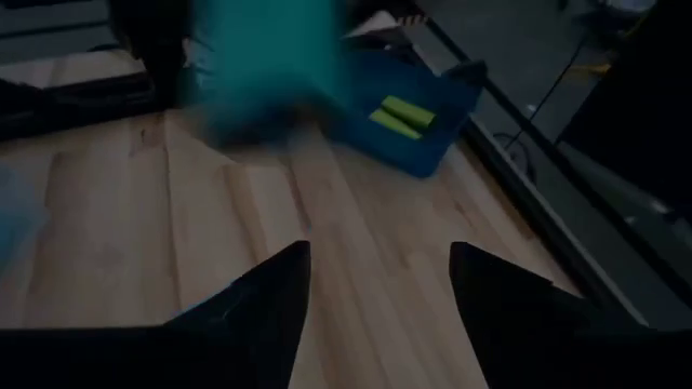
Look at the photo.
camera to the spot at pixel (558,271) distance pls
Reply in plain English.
In camera coordinates, the spot at pixel (558,271) has a depth of 37.6 centimeters.
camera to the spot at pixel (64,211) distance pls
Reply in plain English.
In camera coordinates, the spot at pixel (64,211) has a depth of 40.1 centimeters.
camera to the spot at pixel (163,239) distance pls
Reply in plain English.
In camera coordinates, the spot at pixel (163,239) has a depth of 38.5 centimeters.
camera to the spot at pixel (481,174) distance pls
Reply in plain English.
In camera coordinates, the spot at pixel (481,174) has a depth of 45.4 centimeters.
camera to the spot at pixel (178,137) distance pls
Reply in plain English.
In camera coordinates, the spot at pixel (178,137) has a depth of 47.7 centimeters.
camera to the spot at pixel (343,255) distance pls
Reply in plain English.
In camera coordinates, the spot at pixel (343,255) has a depth of 38.0 centimeters.
